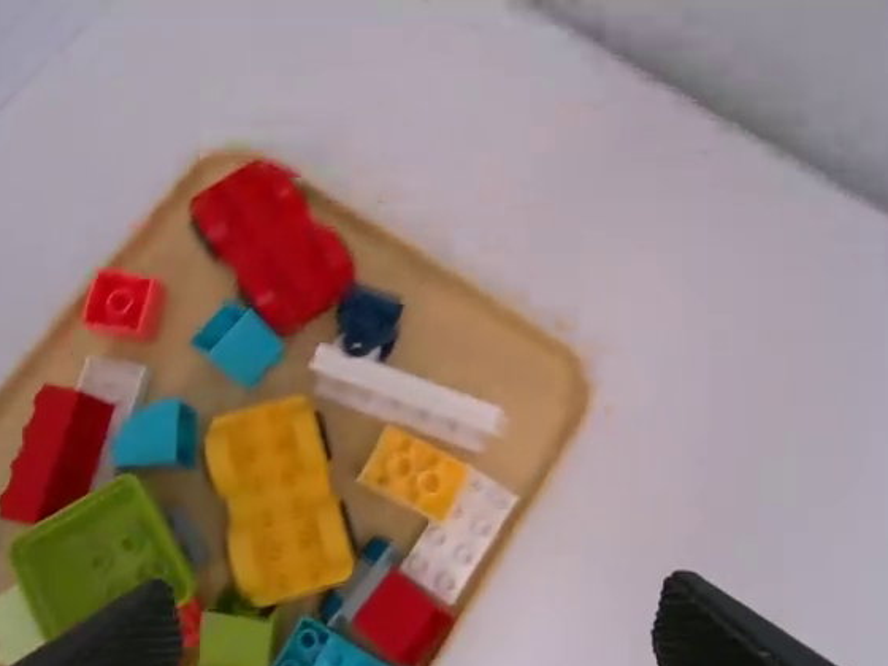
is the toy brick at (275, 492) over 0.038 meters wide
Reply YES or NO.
YES

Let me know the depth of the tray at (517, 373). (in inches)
13.9 inches

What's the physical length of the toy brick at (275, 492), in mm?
98 millimeters

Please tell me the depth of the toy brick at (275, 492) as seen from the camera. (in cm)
31.0 centimeters

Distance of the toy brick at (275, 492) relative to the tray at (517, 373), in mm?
148 millimeters

